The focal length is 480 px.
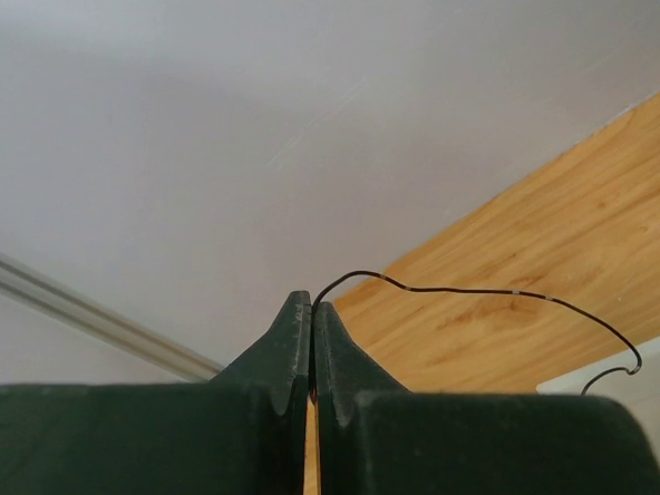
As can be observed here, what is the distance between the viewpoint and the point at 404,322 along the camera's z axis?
0.603 metres

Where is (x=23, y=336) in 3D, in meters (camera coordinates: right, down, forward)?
(-0.360, 0.104, 0.550)

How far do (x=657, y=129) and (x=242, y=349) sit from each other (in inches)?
24.07

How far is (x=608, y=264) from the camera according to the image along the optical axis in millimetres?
485

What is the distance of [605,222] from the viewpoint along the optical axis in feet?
1.672

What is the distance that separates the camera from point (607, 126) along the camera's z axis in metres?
0.571

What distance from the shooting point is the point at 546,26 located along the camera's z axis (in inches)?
19.01

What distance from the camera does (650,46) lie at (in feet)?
1.688

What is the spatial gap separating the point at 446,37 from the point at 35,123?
41.3cm

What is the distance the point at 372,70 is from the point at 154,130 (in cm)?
23.1

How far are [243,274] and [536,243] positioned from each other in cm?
36.4

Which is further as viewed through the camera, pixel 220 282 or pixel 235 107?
pixel 220 282

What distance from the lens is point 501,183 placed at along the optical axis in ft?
1.998

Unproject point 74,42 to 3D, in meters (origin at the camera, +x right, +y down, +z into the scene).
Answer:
(-0.230, -0.183, 0.422)

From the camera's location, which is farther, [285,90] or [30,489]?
[285,90]

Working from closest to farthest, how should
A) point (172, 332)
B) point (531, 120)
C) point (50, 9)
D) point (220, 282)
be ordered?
point (50, 9), point (531, 120), point (220, 282), point (172, 332)

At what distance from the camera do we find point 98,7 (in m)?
0.406

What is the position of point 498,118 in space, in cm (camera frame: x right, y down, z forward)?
(18.9, -14.5, 54.5)

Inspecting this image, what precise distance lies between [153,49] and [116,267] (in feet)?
0.929

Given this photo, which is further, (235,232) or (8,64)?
(235,232)

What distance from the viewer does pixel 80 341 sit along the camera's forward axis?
1.995 ft

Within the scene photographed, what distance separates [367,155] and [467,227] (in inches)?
6.71

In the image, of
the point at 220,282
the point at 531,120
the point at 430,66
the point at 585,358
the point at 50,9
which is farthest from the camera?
the point at 220,282
